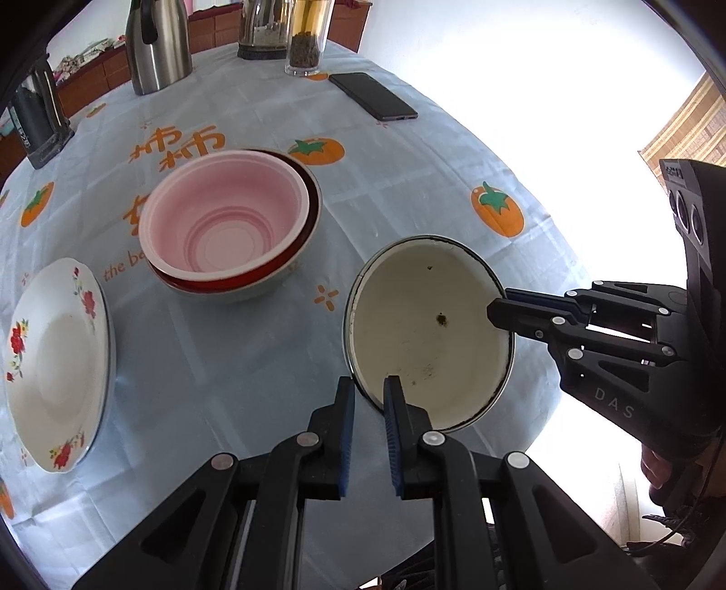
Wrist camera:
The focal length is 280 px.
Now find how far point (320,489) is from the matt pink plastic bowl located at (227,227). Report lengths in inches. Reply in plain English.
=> The distance is about 8.2 inches.
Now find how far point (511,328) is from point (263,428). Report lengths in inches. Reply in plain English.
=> The distance is about 6.9 inches.
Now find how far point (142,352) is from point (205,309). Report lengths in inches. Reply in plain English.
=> The distance is about 2.6 inches.
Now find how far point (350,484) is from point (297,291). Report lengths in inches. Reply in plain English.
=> The distance is about 5.9 inches.
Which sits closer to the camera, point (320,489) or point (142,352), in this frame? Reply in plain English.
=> I'd say point (320,489).
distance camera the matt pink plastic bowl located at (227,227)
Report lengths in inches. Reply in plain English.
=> The matt pink plastic bowl located at (227,227) sits about 8.0 inches away.
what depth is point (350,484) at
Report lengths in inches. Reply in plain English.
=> About 6.8 inches from the camera.
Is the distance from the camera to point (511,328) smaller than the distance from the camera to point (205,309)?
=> yes
